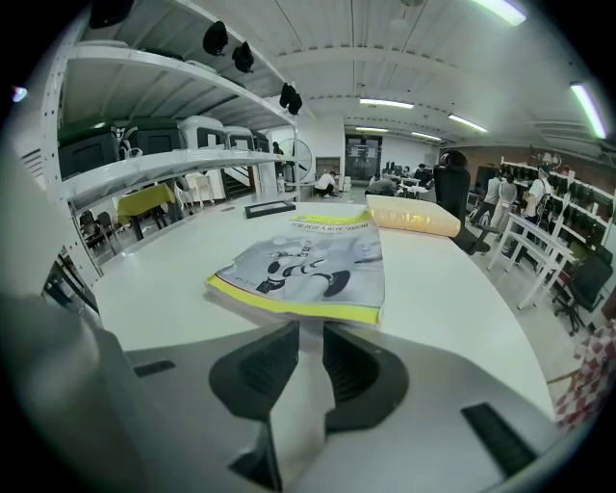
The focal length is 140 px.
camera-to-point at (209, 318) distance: 12.5 centimetres
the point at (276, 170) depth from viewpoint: 203.5 centimetres
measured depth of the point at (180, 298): 14.3 centimetres
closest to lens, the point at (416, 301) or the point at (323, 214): the point at (416, 301)
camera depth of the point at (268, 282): 15.2 centimetres
